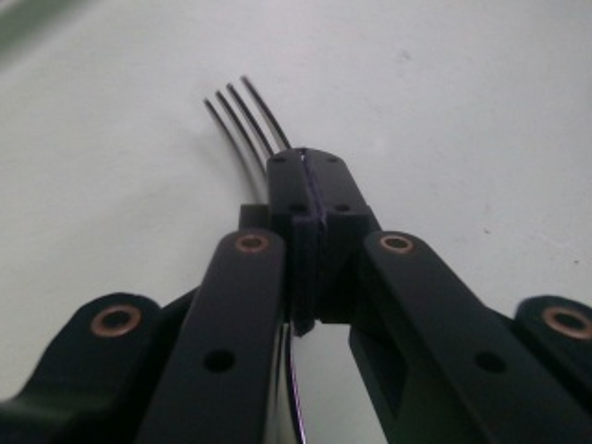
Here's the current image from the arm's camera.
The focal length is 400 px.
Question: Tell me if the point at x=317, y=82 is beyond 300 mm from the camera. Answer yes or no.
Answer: no

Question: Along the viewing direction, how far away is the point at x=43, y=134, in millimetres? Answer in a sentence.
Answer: The point at x=43, y=134 is at a depth of 109 mm.

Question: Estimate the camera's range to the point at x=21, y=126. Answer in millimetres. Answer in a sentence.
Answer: Measured from the camera, the point at x=21, y=126 is 108 mm away.

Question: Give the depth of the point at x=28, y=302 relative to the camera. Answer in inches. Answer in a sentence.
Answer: The point at x=28, y=302 lies at roughly 4.0 in from the camera.

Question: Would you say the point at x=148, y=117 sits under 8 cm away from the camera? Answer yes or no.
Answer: no

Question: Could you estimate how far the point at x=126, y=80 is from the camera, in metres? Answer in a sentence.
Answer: Looking through the camera, the point at x=126, y=80 is about 0.119 m away.

